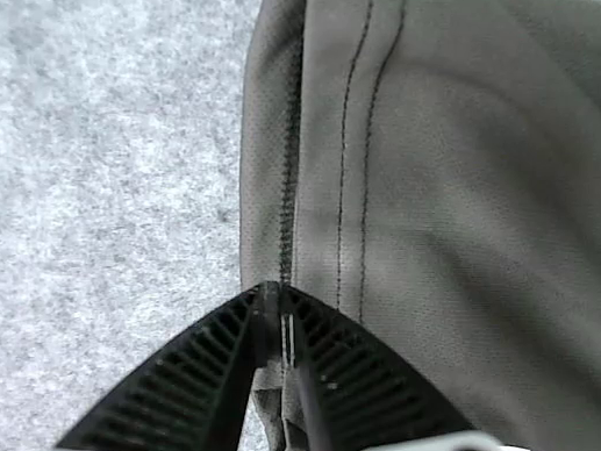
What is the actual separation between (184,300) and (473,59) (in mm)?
106

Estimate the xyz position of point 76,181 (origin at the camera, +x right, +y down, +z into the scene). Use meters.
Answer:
(-0.061, -0.012, 0.144)

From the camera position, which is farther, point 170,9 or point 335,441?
point 170,9

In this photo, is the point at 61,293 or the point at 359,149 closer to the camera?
the point at 359,149

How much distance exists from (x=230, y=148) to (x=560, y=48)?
84 millimetres

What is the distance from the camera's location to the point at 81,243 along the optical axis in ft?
0.50

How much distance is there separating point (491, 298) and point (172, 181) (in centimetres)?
9.6

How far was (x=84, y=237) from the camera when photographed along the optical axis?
0.498ft

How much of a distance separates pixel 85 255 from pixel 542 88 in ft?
0.43

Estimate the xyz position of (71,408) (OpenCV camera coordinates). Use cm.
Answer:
(-7.9, 6.3, 18.4)

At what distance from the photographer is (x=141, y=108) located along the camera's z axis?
135 millimetres

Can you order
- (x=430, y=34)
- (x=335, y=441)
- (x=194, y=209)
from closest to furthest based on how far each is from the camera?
(x=335, y=441), (x=430, y=34), (x=194, y=209)

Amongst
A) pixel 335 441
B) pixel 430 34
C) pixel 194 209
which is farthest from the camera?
pixel 194 209

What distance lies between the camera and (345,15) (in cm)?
11.7

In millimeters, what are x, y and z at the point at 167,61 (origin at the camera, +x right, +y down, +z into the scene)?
(-33, -40, 129)

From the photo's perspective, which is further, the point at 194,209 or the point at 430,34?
the point at 194,209

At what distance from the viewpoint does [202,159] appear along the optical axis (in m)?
0.14

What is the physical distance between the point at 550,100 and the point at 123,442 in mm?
118

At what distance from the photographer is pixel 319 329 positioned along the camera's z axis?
0.11 metres

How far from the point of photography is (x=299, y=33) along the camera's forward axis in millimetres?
122

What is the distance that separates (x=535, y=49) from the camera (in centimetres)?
12.4

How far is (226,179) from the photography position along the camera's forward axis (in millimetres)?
144
